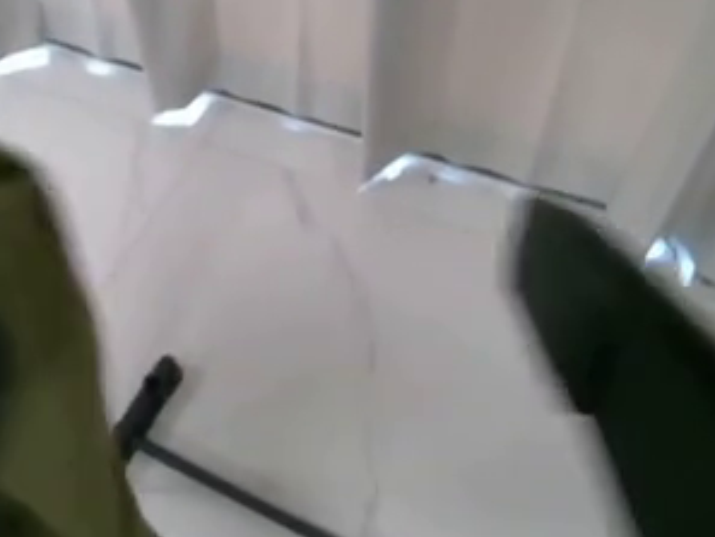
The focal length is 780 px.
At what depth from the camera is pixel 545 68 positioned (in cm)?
115.4

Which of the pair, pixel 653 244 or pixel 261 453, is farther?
pixel 653 244

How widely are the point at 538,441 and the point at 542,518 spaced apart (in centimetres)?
10.5

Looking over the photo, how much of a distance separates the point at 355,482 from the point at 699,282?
1.991ft

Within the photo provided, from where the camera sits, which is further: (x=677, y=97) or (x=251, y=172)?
(x=251, y=172)

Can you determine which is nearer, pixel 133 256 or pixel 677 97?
pixel 677 97

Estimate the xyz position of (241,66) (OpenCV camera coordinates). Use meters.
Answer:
(-0.214, -0.373, 1.403)

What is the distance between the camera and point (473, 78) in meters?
1.221

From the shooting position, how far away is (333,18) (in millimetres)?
1227

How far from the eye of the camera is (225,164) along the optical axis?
1385 millimetres

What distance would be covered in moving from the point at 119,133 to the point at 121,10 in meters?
0.230

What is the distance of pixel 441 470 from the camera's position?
1.112 metres

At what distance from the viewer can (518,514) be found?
1086mm

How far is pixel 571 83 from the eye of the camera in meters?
1.155

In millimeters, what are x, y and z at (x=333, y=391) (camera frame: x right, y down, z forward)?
(-41, 180, 1166)

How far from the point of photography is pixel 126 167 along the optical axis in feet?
4.514

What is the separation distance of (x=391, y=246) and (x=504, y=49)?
13.89 inches

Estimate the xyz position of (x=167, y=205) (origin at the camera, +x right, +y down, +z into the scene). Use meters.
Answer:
(-0.336, -0.111, 1.332)

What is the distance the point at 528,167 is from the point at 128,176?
0.687 metres

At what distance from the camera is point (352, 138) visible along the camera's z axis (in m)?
1.420

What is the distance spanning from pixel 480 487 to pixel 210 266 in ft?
1.741
